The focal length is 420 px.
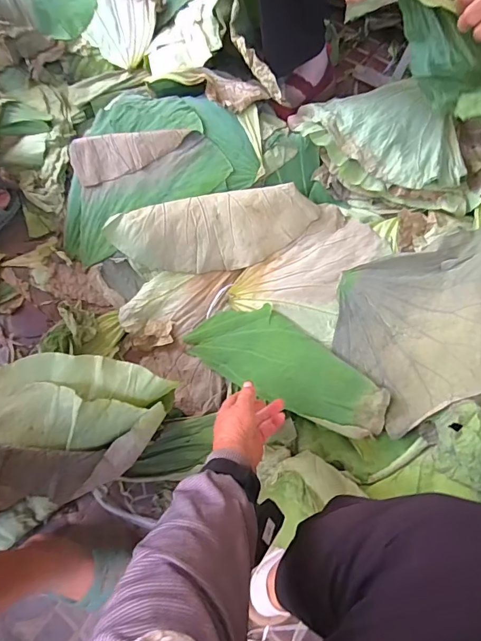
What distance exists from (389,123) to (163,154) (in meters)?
0.412

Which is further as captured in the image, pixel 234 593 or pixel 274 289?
pixel 274 289

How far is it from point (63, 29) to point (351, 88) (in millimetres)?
670

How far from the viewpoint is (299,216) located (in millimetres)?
729

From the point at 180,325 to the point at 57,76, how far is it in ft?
2.280

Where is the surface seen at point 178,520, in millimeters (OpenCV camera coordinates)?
(-49, 160, 332)

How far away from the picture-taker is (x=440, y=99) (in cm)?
65.4

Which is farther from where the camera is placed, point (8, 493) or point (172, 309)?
point (172, 309)

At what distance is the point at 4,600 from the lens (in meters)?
0.473

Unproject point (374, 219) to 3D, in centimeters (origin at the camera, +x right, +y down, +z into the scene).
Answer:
(23.9, -18.0, 74.1)

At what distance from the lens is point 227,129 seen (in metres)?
0.769

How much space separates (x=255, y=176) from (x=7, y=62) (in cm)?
59.8

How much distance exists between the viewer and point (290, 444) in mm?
613

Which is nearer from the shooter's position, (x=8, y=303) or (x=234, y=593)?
(x=234, y=593)

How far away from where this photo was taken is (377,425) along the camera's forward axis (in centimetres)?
60.1

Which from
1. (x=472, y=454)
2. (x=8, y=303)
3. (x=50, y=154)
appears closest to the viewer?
(x=472, y=454)

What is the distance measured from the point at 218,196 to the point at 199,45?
1.266 feet

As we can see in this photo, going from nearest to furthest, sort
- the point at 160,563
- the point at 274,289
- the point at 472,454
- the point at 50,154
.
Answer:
the point at 160,563 < the point at 472,454 < the point at 274,289 < the point at 50,154

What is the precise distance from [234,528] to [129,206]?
601 millimetres

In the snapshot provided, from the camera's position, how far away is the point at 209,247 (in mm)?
711

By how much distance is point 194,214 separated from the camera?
710mm

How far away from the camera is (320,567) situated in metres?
0.358

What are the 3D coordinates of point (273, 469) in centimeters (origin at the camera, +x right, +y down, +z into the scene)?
(4.9, 22.0, 61.1)
